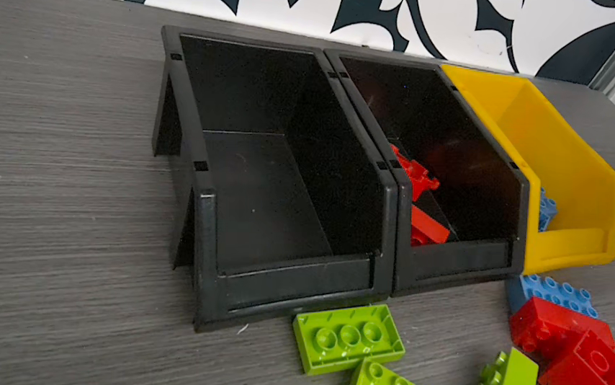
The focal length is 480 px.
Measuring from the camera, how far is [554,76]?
2.555 ft

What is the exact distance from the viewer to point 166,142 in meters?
0.351

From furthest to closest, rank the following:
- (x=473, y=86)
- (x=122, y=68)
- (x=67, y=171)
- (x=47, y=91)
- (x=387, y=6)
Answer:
(x=387, y=6) > (x=473, y=86) > (x=122, y=68) > (x=47, y=91) > (x=67, y=171)

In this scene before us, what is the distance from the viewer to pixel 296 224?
35.5 centimetres

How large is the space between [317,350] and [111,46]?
0.311 meters

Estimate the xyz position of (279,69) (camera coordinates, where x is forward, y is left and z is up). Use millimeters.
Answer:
(372, 20, 89)

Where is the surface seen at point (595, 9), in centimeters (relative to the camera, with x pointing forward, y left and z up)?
(70.2, -44.0, 26.0)

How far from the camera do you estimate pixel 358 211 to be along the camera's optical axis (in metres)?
0.315

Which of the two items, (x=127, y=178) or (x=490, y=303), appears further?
(x=490, y=303)

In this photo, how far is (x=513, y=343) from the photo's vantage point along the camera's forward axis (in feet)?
1.152

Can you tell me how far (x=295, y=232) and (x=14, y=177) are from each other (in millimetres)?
182

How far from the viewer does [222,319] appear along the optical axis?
0.254m

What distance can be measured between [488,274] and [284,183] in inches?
6.42

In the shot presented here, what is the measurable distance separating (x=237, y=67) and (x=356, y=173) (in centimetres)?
12.2

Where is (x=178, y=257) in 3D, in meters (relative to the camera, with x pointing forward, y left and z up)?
(0.292, 0.075, -0.035)

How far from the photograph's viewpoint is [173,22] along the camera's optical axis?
1.632 ft

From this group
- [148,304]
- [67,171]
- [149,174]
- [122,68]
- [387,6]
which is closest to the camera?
[148,304]

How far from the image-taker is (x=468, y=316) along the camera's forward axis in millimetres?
356

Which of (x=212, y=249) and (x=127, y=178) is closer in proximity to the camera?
(x=212, y=249)

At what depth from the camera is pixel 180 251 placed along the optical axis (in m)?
0.288

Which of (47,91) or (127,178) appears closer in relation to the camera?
(127,178)

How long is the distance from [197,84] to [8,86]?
0.136 m

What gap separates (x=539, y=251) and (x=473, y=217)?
0.054 m
